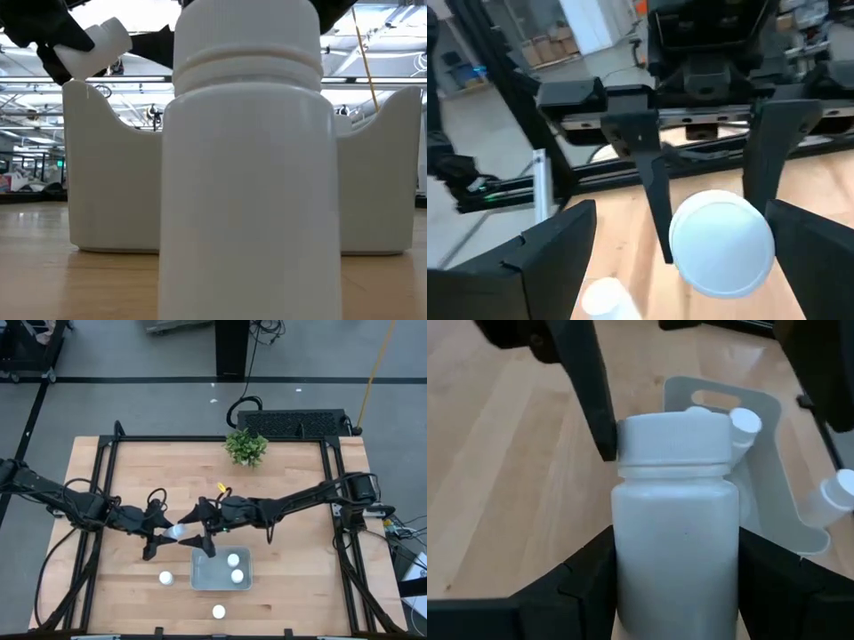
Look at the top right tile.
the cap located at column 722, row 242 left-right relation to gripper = Right.
